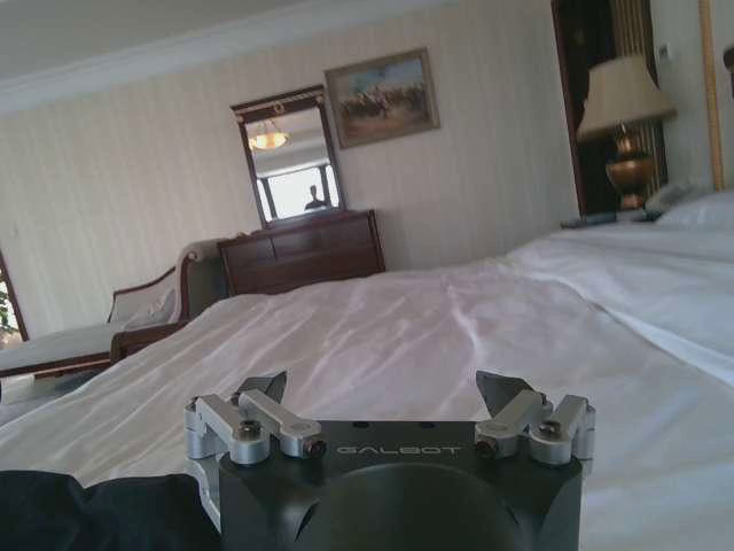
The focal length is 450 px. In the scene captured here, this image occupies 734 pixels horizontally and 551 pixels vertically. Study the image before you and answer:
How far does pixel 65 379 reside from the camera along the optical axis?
373.6cm

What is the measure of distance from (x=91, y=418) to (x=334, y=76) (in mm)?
3289

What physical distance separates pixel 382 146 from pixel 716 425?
3.373 m

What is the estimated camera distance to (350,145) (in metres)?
3.562

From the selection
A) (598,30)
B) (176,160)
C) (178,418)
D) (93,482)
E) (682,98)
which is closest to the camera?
(93,482)

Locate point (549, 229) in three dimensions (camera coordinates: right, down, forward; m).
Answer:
(1.472, -0.395, 3.517)

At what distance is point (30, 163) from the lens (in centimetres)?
374.2

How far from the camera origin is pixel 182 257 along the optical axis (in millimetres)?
3032

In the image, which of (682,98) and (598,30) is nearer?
(682,98)

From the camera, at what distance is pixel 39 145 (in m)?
3.716

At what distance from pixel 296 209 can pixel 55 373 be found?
250.4 cm

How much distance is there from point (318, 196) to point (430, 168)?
3.025ft

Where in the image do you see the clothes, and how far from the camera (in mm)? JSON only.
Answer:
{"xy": [93, 510], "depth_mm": 458}

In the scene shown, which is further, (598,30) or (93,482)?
(598,30)

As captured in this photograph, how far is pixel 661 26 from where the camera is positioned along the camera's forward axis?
2141 millimetres

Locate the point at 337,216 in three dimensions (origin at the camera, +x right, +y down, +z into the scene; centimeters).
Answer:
(-17.2, -44.5, 318.6)

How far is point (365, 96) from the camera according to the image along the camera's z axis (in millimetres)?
3494

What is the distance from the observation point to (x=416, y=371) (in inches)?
27.07
